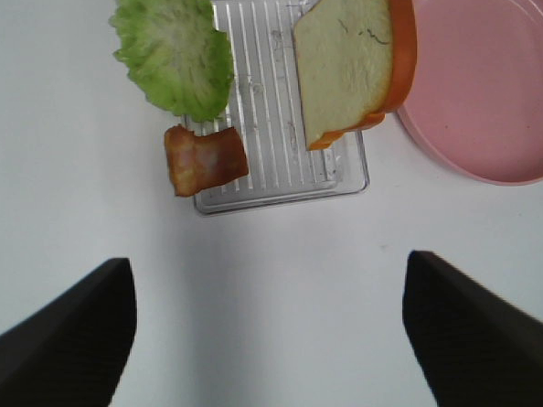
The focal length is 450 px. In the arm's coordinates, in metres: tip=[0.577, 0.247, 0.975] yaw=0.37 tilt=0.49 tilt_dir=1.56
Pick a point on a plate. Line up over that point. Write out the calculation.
Plate: at (481, 110)
Going straight down, the gripper lands at: (199, 233)
Offset right in the image ≈ 0.255 m
Offset up in the image ≈ 0.116 m
Image right, in the arm's axes = (cos(yaw), sin(yaw)) = (cos(0.37), sin(0.37)) = (0.932, 0.362)
Image up, in the arm's axes = (-sin(yaw), cos(yaw)) = (-0.362, 0.932)
Move = offset right × image right + offset up × image up = 0.255 × (0.932, 0.362) + 0.116 × (-0.362, 0.932) = (0.196, 0.200) m
Target = tip + move = (0.577, 0.247) + (0.196, 0.200) = (0.773, 0.447) m
Distance to move = √(0.196² + 0.200²) = 0.280 m
Lined up before moving (within 0.02 m)? 0.280 ≥ 0.02, so no
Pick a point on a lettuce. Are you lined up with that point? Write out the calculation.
Lettuce: at (175, 57)
Going straight down, the gripper lands at: (199, 233)
Offset right in the image ≈ -0.023 m
Offset up in the image ≈ 0.126 m
Image right, in the arm's axes = (cos(yaw), sin(yaw)) = (cos(0.37), sin(0.37)) = (0.932, 0.362)
Image up, in the arm's axes = (-sin(yaw), cos(yaw)) = (-0.362, 0.932)
Move = offset right × image right + offset up × image up = -0.023 × (0.932, 0.362) + 0.126 × (-0.362, 0.932) = (-0.067, 0.109) m
Target = tip + move = (0.577, 0.247) + (-0.067, 0.109) = (0.510, 0.356) m
Distance to move = √((-0.067)² + 0.109²) = 0.128 m
Lined up (within 0.02 m)? 0.128 ≥ 0.02, so no
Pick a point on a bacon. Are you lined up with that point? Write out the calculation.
Bacon: at (205, 162)
Going straight down, the gripper lands at: (199, 233)
Offset right in the image ≈ 0.003 m
Offset up in the image ≈ 0.057 m
Image right, in the arm's axes = (cos(yaw), sin(yaw)) = (cos(0.37), sin(0.37)) = (0.932, 0.362)
Image up, in the arm's axes = (-sin(yaw), cos(yaw)) = (-0.362, 0.932)
Move = offset right × image right + offset up × image up = 0.003 × (0.932, 0.362) + 0.057 × (-0.362, 0.932) = (-0.018, 0.054) m
Target = tip + move = (0.577, 0.247) + (-0.018, 0.054) = (0.559, 0.301) m
Distance to move = √((-0.018)² + 0.054²) = 0.057 m
Lined up (within 0.02 m)? 0.057 ≥ 0.02, so no
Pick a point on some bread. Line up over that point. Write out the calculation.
Bread: at (356, 37)
Going straight down, the gripper lands at: (199, 233)
Offset right in the image ≈ 0.092 m
Offset up in the image ≈ 0.134 m
Image right, in the arm's axes = (cos(yaw), sin(yaw)) = (cos(0.37), sin(0.37)) = (0.932, 0.362)
Image up, in the arm's axes = (-sin(yaw), cos(yaw)) = (-0.362, 0.932)
Move = offset right × image right + offset up × image up = 0.092 × (0.932, 0.362) + 0.134 × (-0.362, 0.932) = (0.037, 0.158) m
Target = tip + move = (0.577, 0.247) + (0.037, 0.158) = (0.614, 0.405) m
Distance to move = √(0.037² + 0.158²) = 0.162 m
Lined up before moving (within 0.02 m)? 0.162 ≥ 0.02, so no
